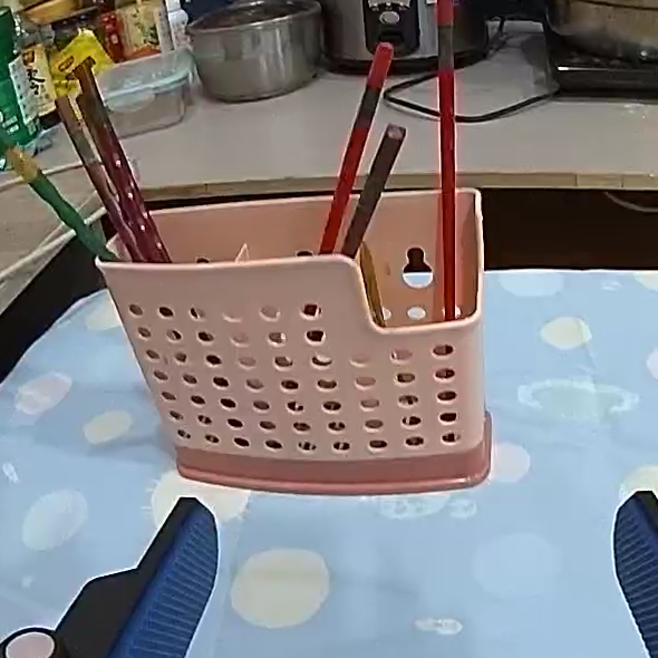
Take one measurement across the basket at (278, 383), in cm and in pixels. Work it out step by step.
Physical size ≈ 15.8 cm
Edge pixels: (288, 198), (304, 491)
Apparent size = √((304 - 288)² + (491 - 198)²) = 293 px
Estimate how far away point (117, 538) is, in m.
0.35
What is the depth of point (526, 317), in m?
0.48
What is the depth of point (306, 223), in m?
0.35
